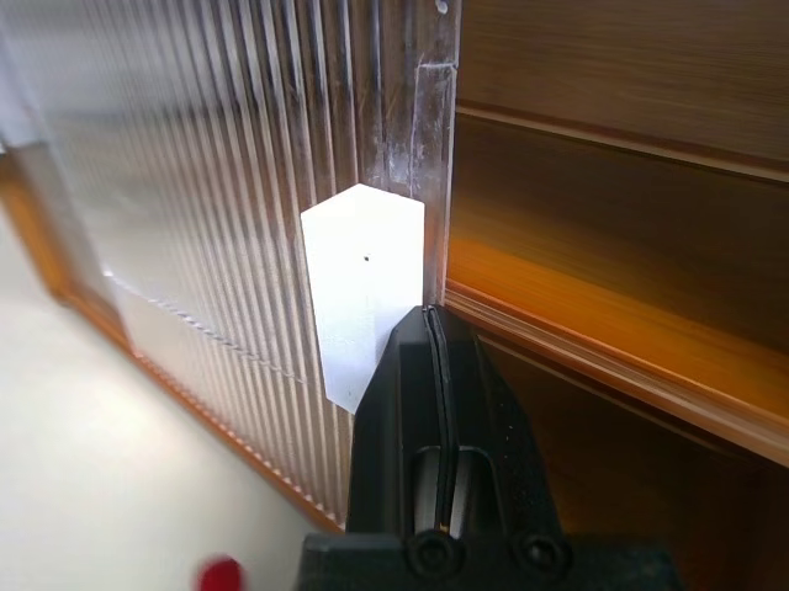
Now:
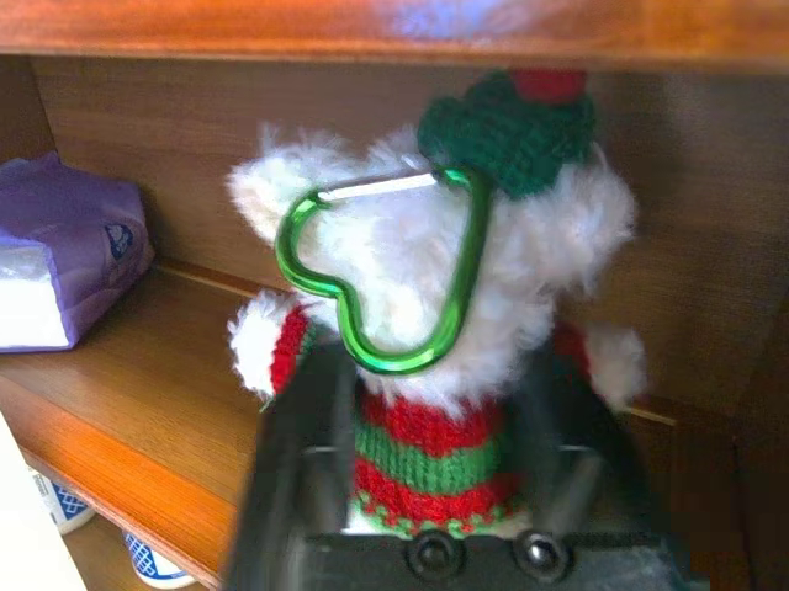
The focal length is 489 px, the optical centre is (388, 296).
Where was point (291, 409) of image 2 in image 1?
on the gripper
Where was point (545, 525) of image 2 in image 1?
on the gripper
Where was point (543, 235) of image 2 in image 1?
out of view
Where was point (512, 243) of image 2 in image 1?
out of view
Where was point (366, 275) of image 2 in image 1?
out of view
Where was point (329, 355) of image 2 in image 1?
moved
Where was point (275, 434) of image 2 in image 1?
on the gripper
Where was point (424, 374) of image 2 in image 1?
out of view
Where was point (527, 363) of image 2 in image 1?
out of view
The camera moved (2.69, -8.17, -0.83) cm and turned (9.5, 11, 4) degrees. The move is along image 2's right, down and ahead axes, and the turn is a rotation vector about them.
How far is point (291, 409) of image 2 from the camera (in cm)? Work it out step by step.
Match in image 1: it moves with the camera, so can't triangulate
Depth ≈ 7.4 cm
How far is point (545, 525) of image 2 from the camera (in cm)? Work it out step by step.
Match in image 1: it moves with the camera, so can't triangulate
Depth ≈ 7.4 cm
